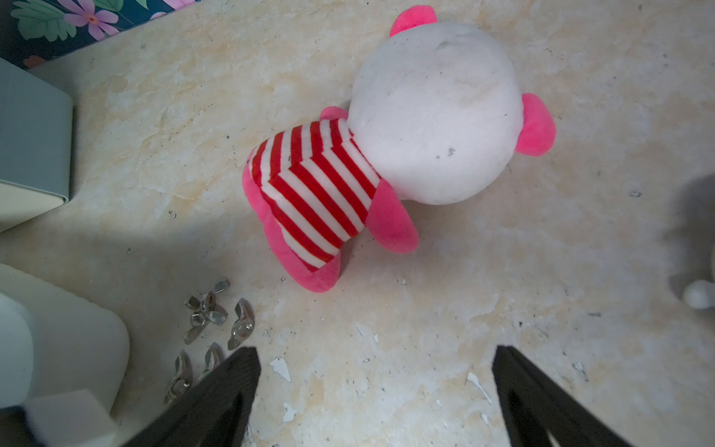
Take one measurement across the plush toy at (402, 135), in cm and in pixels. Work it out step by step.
True span ≈ 16.8 cm
Edge pixels: (266, 235), (508, 58)
Span in the image = √((508 − 266)² + (235 − 58)²) = 300 px
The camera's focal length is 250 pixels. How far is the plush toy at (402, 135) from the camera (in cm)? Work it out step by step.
Distance from the camera = focal length × true span ÷ span in the image = 250 × 16.8 ÷ 300 = 14.0 cm
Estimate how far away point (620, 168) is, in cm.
18.3
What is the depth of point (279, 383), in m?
0.190
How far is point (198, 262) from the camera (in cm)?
22.8
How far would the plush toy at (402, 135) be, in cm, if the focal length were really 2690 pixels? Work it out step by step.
Distance from the camera = focal length × true span ÷ span in the image = 2690 × 16.8 ÷ 300 = 150.6 cm
